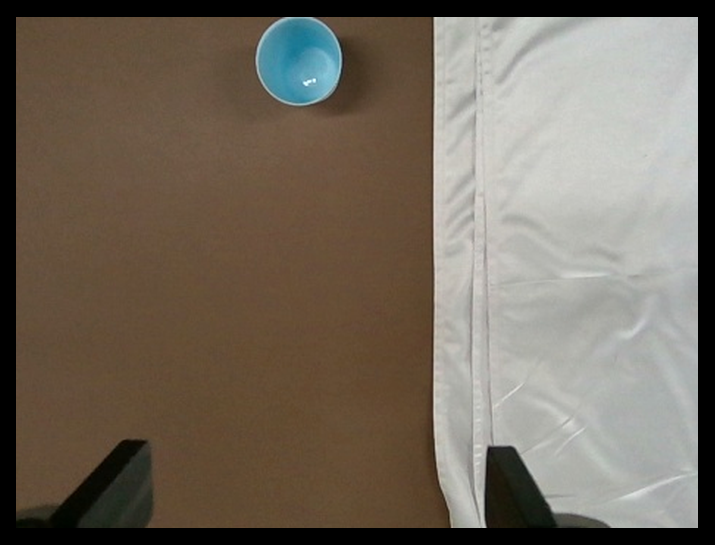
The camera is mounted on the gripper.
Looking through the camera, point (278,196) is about 598 mm away.
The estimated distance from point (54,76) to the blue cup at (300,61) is 261 mm.
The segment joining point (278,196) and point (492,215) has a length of 224 mm.
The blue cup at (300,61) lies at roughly 566 mm from the camera.
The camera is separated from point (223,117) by 586 mm.
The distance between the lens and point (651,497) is 634 mm.
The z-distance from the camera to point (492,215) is 586 mm.
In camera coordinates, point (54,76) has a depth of 587 mm.
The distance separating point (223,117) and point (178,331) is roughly 239 mm.
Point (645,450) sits 624 mm from the camera.
